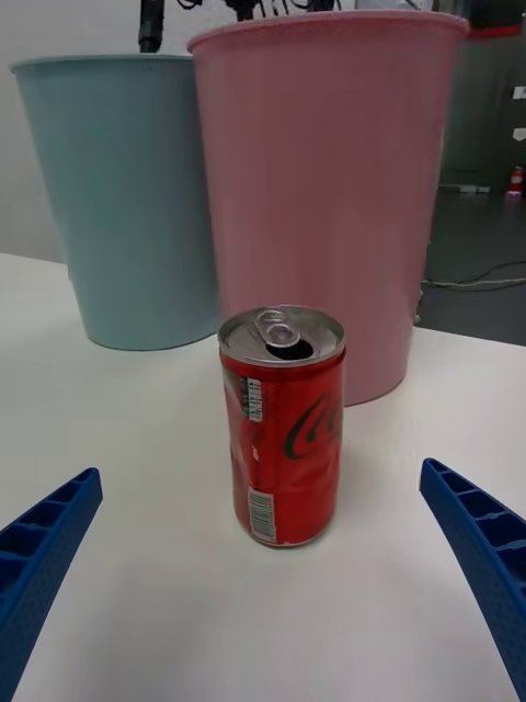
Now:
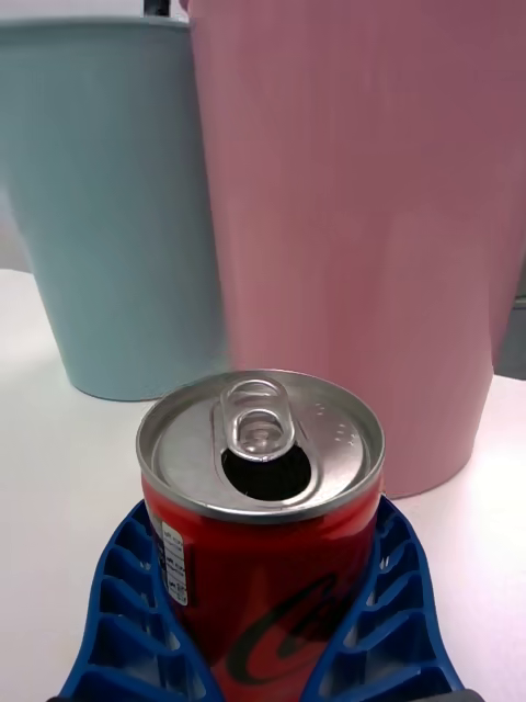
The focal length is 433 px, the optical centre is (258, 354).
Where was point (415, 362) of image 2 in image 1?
[351, 296]
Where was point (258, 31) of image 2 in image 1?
[241, 75]
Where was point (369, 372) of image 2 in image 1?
[320, 303]
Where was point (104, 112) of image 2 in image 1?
[128, 121]
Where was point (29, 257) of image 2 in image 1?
[61, 233]
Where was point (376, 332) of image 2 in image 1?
[322, 274]
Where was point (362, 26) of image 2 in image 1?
[304, 76]
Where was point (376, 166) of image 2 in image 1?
[317, 160]
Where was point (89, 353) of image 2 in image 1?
[108, 311]
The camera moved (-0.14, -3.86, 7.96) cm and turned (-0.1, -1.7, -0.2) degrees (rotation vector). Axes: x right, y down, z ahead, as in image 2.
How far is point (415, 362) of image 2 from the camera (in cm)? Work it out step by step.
Match in image 1: (351, 296)
Lens distortion: small
Without the rotation = (351, 296) rotated by (0.1, 1.7, 0.2) degrees = (365, 295)
Disparity in y = 295 - 362 = -67 px
Pixels from centre = 295 - 354 = -59 px
Depth = (focal length * move down - pixels from centre * move ahead) / disparity = (433 * (-3.86) - (-59) * 7.96) / (-67) = (-1671.38 - (-469.64)) / (-67) = -1201.74 / (-67) = 17.9 cm
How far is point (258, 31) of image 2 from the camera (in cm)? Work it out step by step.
Match in image 1: (241, 75)
Lens distortion: too large to triangulate
Depth by eye ~ 13.5 cm
